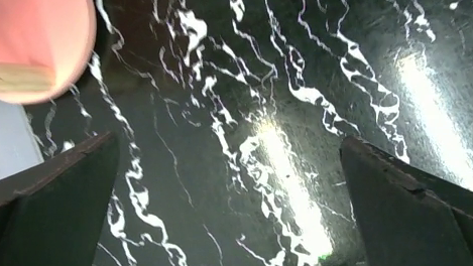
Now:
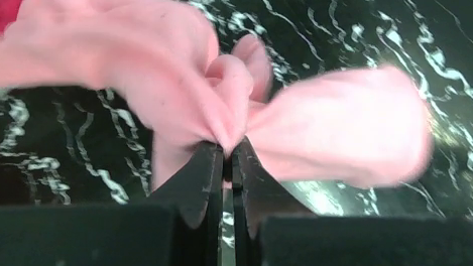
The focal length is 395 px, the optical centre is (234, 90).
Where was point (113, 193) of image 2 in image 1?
[231, 1]
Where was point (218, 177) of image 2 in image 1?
on the gripper
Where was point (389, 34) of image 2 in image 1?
out of view
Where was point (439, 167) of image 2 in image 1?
out of view
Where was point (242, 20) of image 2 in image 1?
out of view
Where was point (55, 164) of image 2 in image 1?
out of view
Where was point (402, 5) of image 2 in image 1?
out of view
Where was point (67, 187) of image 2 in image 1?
out of view
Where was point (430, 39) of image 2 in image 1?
out of view
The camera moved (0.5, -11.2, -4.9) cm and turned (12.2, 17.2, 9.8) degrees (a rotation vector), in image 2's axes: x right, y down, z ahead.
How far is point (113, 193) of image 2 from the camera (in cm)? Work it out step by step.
In image 1: (231, 1)
Lens distortion: small
Without the rotation = (231, 1) rotated by (-12.2, -17.2, -9.8) degrees = (102, 97)
Disparity in y = 97 - 193 = -96 px
Pixels from centre = 97 - 90 = 7 px
Depth = (focal length * move down - pixels from centre * move ahead) / disparity = (395 * (-11.2) - 7 * (-4.9)) / (-96) = (-4424 - (-34.3)) / (-96) = -4389.7 / (-96) = 45.7 cm
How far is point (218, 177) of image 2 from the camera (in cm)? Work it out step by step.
In image 1: it moves with the camera, so can't triangulate
Depth ~ 10.0 cm
